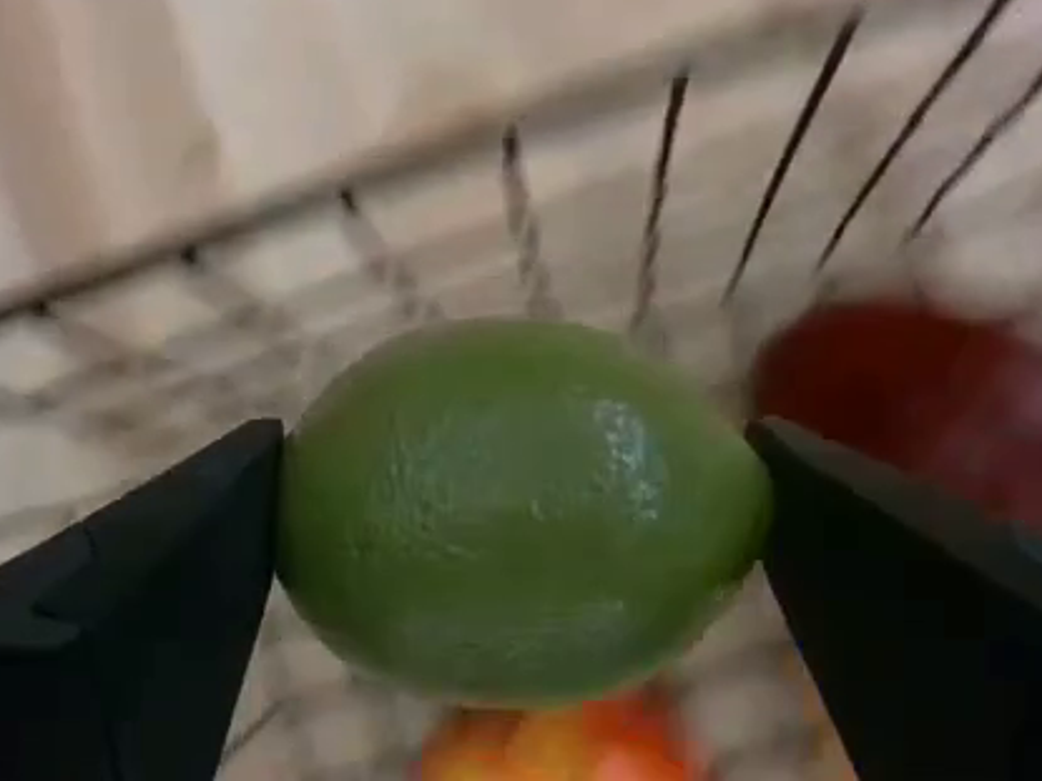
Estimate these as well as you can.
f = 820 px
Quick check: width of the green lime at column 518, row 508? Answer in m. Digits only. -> 0.056
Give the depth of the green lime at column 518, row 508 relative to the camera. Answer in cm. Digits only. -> 8.5
